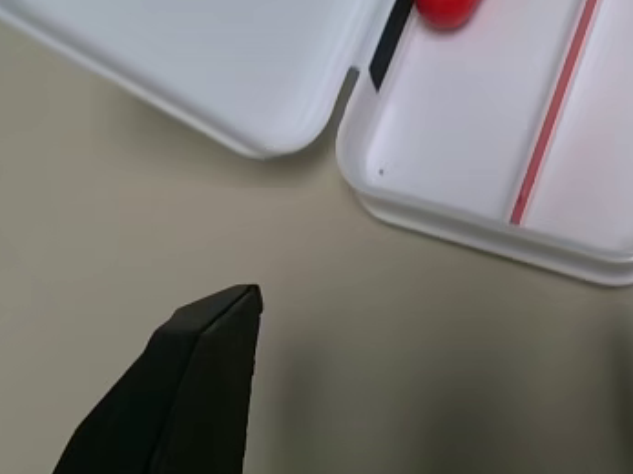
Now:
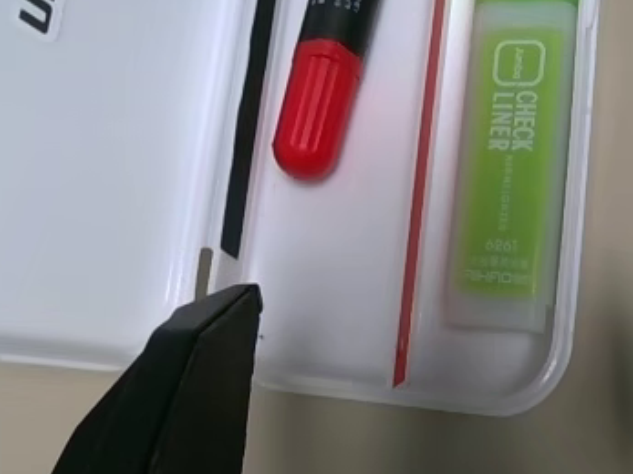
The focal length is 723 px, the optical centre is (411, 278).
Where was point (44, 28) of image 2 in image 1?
out of view
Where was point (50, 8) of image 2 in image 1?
out of view
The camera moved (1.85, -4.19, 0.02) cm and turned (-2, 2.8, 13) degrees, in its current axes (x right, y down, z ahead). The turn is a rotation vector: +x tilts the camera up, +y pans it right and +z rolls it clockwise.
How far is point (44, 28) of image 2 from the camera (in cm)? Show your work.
Same point in image 1: out of view, so can't triangulate
Depth: about 15.6 cm
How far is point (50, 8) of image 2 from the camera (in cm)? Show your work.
Same point in image 1: out of view, so can't triangulate
Depth: about 15.7 cm
